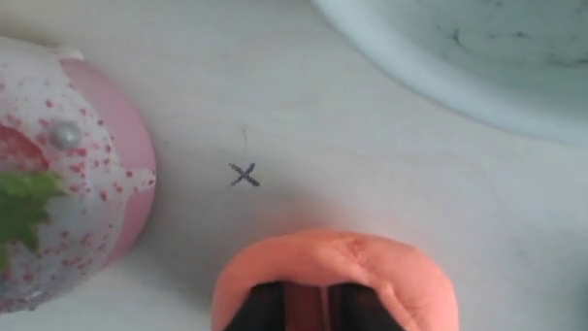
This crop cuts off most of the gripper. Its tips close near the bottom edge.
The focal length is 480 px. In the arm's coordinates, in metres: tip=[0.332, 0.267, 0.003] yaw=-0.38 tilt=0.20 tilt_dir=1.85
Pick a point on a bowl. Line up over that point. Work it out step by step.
Bowl: at (514, 49)
Spot straight below the gripper: (315, 317)
Gap right in the image ≈ 0.046 m
Gap up in the image ≈ 0.067 m
Image right, in the arm's axes = (cos(yaw), sin(yaw)) = (cos(-0.38), sin(-0.38)) = (0.929, -0.371)
Image up, in the arm's axes = (-sin(yaw), cos(yaw)) = (0.371, 0.929)
Move = gap right × image right + gap up × image up = 0.046 × (0.929, -0.371) + 0.067 × (0.371, 0.929) = (0.068, 0.045) m
Target = tip + move = (0.332, 0.267) + (0.068, 0.045) = (0.400, 0.312) m
Distance to move = √(0.068² + 0.045²) = 0.082 m
Lined up before moving (within 0.02 m)? 0.082 ≥ 0.02, so no
